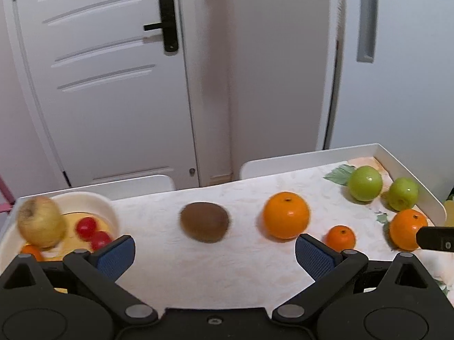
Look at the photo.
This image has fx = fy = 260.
1. Taking the white bowl at x=72, y=202 as the fixed target, in which direction, right or left, must the brown kiwi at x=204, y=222 travel within the frame?
left
2. Does the brown kiwi span more than 0.03 m in width? Return a boolean.
True
3. Which 3D move takes the small orange fruit at x=286, y=214 to the white bowl at x=72, y=202, stated as camera left/right, up/down and forward/back distances? (in m) Roughly is fine.
left by 0.30, up by 0.01, forward by 0.06
